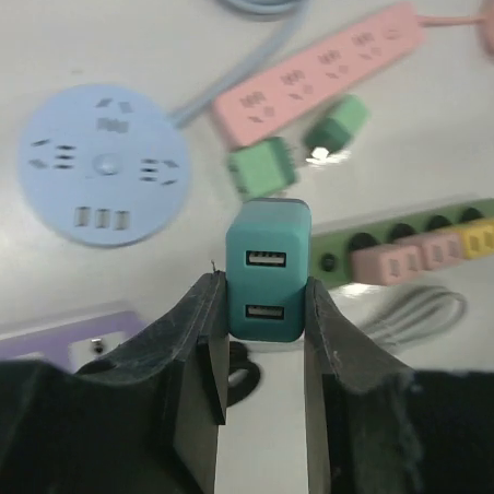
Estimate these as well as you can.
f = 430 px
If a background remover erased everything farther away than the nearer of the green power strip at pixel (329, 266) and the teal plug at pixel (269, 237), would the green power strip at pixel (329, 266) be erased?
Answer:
Yes
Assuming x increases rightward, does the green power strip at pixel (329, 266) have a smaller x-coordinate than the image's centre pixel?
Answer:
No
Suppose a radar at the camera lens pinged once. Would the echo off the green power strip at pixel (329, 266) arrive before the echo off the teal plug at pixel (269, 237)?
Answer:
No
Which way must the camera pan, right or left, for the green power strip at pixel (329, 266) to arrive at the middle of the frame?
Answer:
Right
